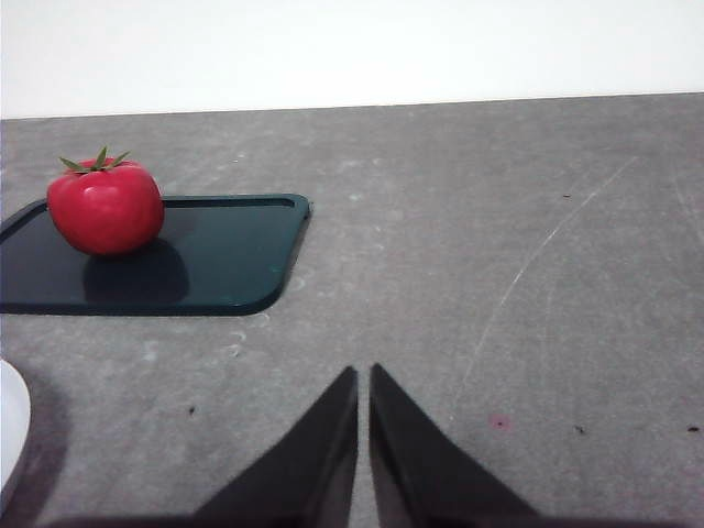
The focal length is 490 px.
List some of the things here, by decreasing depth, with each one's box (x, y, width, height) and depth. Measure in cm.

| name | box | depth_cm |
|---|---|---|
| dark green tray | [0, 195, 310, 121] | 38.2 |
| red tomato | [47, 150, 117, 105] | 34.8 |
| white plate | [0, 359, 31, 156] | 26.2 |

